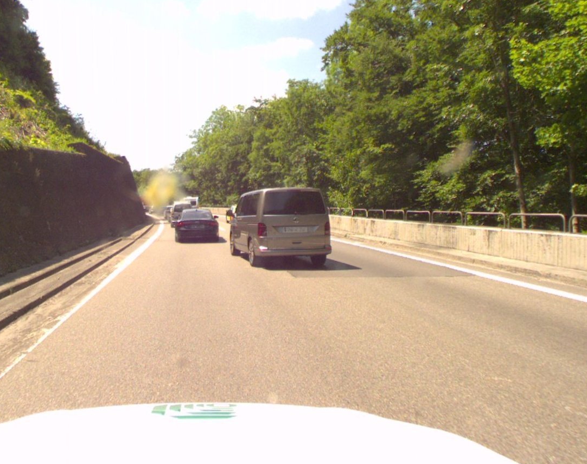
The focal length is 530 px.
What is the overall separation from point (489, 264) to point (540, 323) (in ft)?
21.4

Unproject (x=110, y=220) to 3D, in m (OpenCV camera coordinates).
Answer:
(-8.90, -0.54, 24.10)

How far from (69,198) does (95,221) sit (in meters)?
3.44

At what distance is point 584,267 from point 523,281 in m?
1.52

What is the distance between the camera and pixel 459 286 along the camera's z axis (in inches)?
408

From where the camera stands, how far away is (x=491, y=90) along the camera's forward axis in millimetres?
23620

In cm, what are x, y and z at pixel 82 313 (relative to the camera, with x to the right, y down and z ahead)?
(-303, 115, 712)

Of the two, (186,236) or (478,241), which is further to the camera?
(186,236)

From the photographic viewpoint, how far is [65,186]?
16791 millimetres

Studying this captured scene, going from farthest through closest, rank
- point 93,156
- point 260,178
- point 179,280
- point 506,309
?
point 260,178, point 93,156, point 179,280, point 506,309

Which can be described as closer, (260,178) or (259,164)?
(259,164)

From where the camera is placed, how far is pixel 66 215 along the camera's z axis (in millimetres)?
15770

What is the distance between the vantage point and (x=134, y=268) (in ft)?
40.8

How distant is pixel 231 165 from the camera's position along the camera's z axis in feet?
253

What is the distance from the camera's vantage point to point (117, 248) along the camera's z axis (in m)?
17.4

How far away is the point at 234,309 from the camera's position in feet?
25.3

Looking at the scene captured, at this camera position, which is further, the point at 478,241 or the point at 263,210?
the point at 478,241

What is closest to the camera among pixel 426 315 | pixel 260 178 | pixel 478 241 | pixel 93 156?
pixel 426 315

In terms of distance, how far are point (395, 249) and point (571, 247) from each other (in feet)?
21.9

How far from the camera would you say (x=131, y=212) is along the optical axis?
35.2 meters

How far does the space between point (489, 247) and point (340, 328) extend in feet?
31.8

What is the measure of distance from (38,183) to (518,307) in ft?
38.4

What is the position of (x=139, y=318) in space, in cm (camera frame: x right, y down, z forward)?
(-212, 116, 693)
